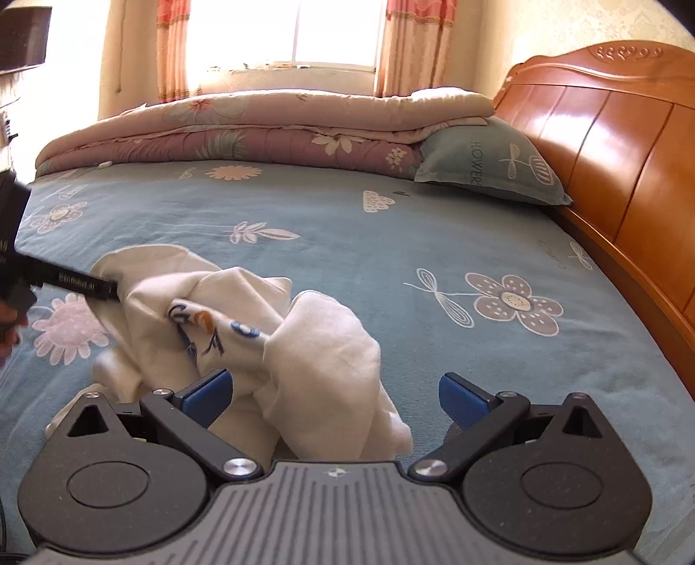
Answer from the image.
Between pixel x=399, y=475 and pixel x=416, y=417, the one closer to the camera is pixel x=399, y=475.
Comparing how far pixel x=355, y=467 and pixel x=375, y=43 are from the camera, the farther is pixel x=375, y=43.
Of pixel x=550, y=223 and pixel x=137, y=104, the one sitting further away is pixel x=137, y=104.
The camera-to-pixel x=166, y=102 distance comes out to 78.8in.
